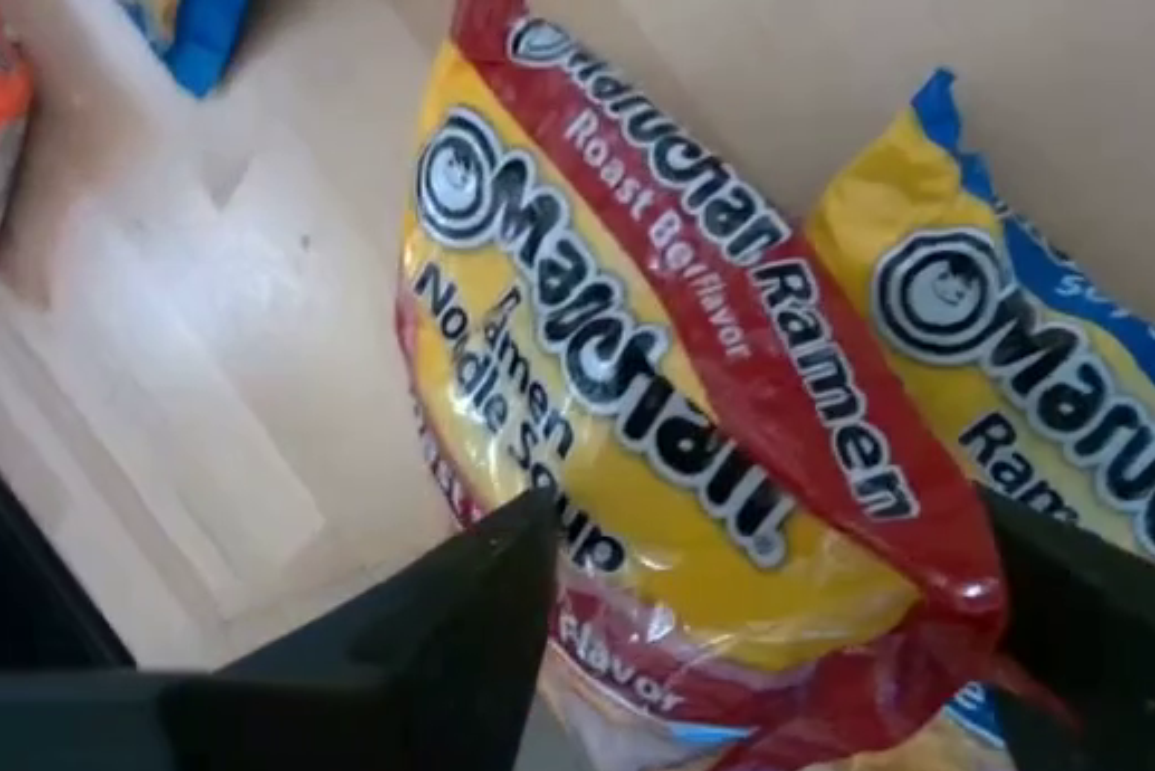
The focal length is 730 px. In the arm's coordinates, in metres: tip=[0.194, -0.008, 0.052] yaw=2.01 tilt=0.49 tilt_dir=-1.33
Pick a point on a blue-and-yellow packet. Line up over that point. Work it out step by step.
Blue-and-yellow packet: pixel (1075, 448)
Going straight down, the gripper lands at: (745, 528)
Error right in the picture ≈ 0.043 m
Error up in the picture ≈ 0.010 m
Picture right, in the arm's axes = (cos(yaw), sin(yaw)) = (cos(2.01), sin(2.01)) = (-0.425, 0.905)
Picture up, in the arm's axes = (-sin(yaw), cos(yaw)) = (-0.905, -0.425)
Move = error right × picture right + error up × picture up = 0.043 × (-0.425, 0.905) + 0.010 × (-0.905, -0.425) = (-0.027, 0.035) m
Target = tip + move = (0.194, -0.008) + (-0.027, 0.035) = (0.167, 0.027) m
Distance to move = √((-0.027)² + 0.035²) = 0.044 m
Lined up already (within 0.02 m)? 0.044 ≥ 0.02, so no
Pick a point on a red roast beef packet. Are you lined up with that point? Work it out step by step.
Red roast beef packet: pixel (695, 492)
Going straight down, the gripper lands at: (745, 528)
Error right in the picture ≈ -0.002 m
Error up in the picture ≈ 0.010 m
Picture right, in the arm's axes = (cos(yaw), sin(yaw)) = (cos(2.01), sin(2.01)) = (-0.425, 0.905)
Picture up, in the arm's axes = (-sin(yaw), cos(yaw)) = (-0.905, -0.425)
Move = error right × picture right + error up × picture up = -0.002 × (-0.425, 0.905) + 0.010 × (-0.905, -0.425) = (-0.008, -0.006) m
Target = tip + move = (0.194, -0.008) + (-0.008, -0.006) = (0.186, -0.014) m
Distance to move = √((-0.008)² + (-0.006)²) = 0.010 m
Lined up (within 0.02 m)? 0.010 < 0.02, so yes
